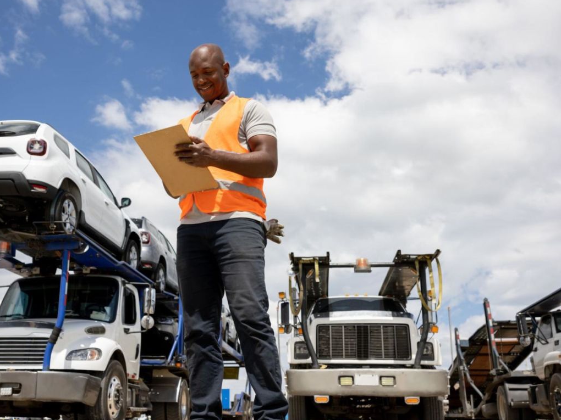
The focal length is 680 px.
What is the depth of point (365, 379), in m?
9.60
